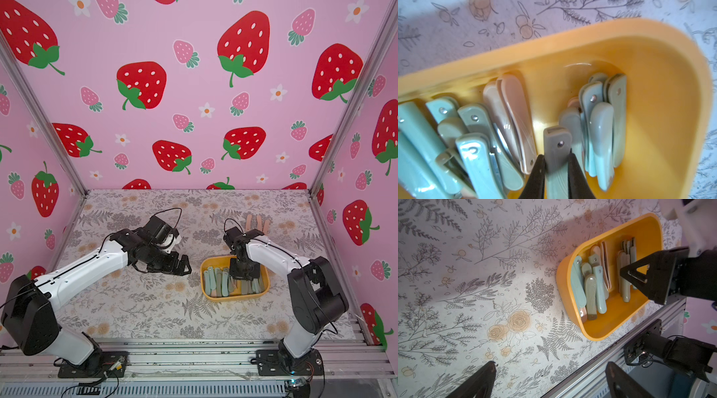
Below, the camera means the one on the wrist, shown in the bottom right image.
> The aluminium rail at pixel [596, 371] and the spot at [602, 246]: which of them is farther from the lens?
the aluminium rail at pixel [596, 371]
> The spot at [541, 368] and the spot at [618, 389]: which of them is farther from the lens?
the spot at [541, 368]
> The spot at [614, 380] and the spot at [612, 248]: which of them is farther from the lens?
the spot at [612, 248]
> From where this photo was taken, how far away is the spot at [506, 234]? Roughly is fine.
17 cm
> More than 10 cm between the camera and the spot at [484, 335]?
yes
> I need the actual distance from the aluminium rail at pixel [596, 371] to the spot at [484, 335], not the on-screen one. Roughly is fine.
31 cm
